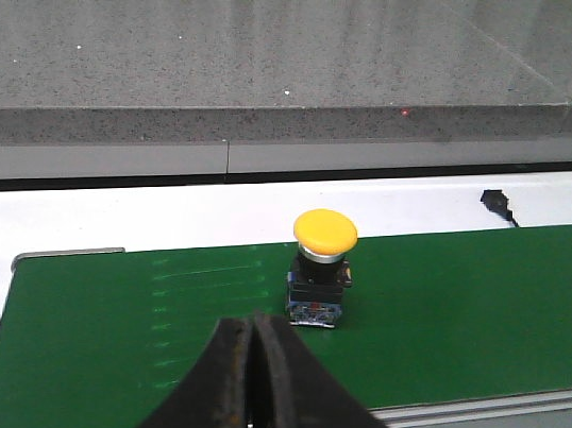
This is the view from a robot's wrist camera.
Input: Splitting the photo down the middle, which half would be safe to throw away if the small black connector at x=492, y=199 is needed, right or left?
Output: left
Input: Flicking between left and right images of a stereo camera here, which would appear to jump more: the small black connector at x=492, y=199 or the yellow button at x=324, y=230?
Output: the yellow button
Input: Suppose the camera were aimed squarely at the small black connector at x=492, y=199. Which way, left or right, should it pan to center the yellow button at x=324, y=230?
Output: left
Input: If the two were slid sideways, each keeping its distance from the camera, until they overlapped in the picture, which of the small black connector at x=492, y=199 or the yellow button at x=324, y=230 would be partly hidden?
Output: the small black connector
